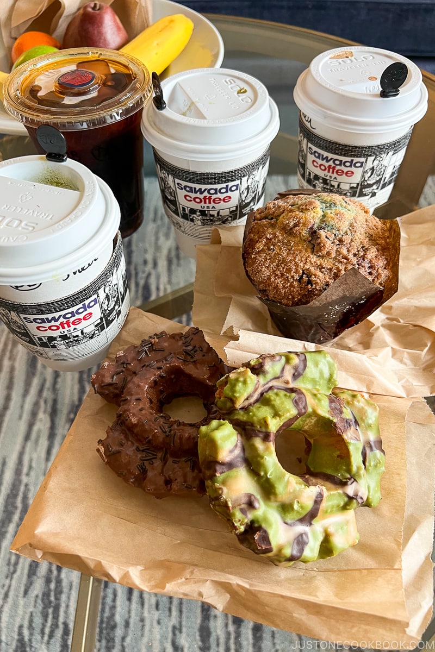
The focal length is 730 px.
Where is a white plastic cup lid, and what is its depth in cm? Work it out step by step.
Pixel: (212, 114)
Opposite edges: (143, 120), (277, 110)
Size in pixels = √((277 − 143)² + (120 − 110)²) = 134 px
Physical size ≈ 8.8 cm
Distance = focal length × physical size ÷ size in pixels = 730 × 8.8 ÷ 134 = 47.9 cm
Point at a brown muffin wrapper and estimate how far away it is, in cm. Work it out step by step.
Pixel: (336, 297)
Opposite edges: (278, 328), (398, 258)
Size in pixels = √((398 − 278)² + (328 − 258)²) = 139 px
Physical size ≈ 8.8 cm
Distance = focal length × physical size ÷ size in pixels = 730 × 8.8 ÷ 139 = 46.2 cm
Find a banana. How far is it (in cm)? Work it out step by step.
Pixel: (161, 42)
Opposite edges: (136, 58), (191, 20)
Size in pixels = √((191 − 136)² + (58 − 20)²) = 67 px
Physical size ≈ 5.4 cm
Distance = focal length × physical size ÷ size in pixels = 730 × 5.4 ÷ 67 = 58.8 cm
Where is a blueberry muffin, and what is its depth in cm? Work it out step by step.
Pixel: (314, 245)
Opposite edges: (242, 255), (390, 237)
Size in pixels = √((390 − 242)² + (255 − 237)²) = 149 px
Physical size ≈ 9.5 cm
Distance = focal length × physical size ÷ size in pixels = 730 × 9.5 ÷ 149 = 46.5 cm
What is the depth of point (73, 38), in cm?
60.6
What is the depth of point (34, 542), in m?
0.41
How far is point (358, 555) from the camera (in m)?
0.40
